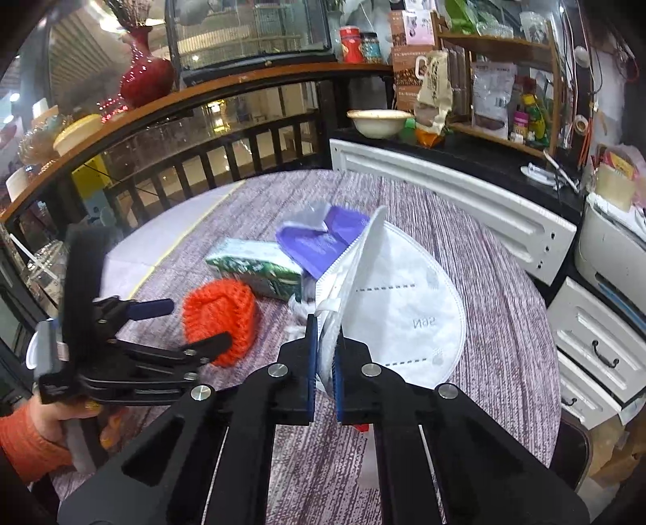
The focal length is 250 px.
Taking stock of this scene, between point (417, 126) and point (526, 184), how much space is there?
0.319 m

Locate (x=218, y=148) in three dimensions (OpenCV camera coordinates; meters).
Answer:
(-0.549, -0.588, 1.115)

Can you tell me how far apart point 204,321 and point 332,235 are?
0.149m

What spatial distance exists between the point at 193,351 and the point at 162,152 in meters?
1.259

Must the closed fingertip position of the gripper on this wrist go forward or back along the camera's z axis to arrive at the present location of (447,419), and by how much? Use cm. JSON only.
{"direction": "back", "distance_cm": 7.6}

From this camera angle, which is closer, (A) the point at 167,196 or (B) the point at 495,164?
(B) the point at 495,164

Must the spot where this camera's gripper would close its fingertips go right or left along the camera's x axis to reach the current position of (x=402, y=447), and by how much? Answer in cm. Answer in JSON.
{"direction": "right", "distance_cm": 1.8}

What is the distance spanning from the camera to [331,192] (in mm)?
442

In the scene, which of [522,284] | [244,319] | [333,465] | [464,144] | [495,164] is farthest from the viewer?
[464,144]

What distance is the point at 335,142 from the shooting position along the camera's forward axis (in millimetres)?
761

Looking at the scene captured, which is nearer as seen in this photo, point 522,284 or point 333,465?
point 333,465

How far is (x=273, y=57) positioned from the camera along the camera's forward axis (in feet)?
1.975

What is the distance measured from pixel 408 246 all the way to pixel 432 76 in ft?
1.768

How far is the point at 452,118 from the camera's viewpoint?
1.899ft

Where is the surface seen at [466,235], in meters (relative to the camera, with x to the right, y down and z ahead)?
(0.194, -0.035, 0.298)

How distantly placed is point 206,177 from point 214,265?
112.9 cm

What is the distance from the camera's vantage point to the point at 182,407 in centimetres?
5.6

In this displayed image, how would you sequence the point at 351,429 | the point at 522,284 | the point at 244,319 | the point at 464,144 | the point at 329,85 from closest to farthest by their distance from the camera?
the point at 351,429, the point at 244,319, the point at 522,284, the point at 464,144, the point at 329,85

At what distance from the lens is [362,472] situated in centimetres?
12.1

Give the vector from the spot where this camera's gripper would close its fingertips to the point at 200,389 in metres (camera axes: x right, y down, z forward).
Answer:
(-0.041, 0.005, -0.064)

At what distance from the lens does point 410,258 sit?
151 millimetres

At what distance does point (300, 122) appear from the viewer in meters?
1.268

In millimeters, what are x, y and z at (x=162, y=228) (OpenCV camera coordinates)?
(-342, -70, 444)

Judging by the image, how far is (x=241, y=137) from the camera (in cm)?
114.4

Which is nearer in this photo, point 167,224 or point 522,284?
point 522,284

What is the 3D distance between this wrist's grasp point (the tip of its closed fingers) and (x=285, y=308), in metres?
0.125

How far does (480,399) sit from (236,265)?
25.1cm
